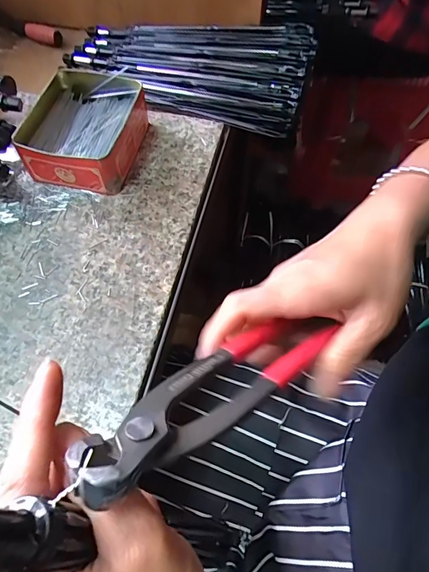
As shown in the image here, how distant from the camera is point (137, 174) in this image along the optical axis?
1.325ft

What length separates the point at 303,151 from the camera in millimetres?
1308

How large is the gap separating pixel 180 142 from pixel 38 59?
0.280 m

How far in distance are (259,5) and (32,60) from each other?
31.5 centimetres

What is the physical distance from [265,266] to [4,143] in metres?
0.773

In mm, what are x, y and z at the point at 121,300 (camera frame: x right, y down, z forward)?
(-81, 12, 335)

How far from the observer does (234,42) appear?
1.542ft

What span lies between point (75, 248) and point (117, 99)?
0.180 m

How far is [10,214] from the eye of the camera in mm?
377

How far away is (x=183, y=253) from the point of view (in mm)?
360

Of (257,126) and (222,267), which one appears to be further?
(222,267)

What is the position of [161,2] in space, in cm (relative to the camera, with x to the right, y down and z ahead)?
(-7.0, -37.8, 51.3)

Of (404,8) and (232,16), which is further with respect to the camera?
(404,8)

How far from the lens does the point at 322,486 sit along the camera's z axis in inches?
13.28

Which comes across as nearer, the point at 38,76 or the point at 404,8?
the point at 38,76

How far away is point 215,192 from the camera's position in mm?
1034

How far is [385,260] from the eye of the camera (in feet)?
0.700

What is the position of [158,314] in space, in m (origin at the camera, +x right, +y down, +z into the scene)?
(-0.048, 0.024, 0.329)

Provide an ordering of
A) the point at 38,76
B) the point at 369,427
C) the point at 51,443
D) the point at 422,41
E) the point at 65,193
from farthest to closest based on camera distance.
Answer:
the point at 422,41, the point at 38,76, the point at 65,193, the point at 369,427, the point at 51,443

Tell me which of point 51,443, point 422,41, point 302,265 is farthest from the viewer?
point 422,41

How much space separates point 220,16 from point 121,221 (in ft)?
1.172

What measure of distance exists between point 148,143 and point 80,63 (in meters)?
0.202

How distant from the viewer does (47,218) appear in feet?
1.233
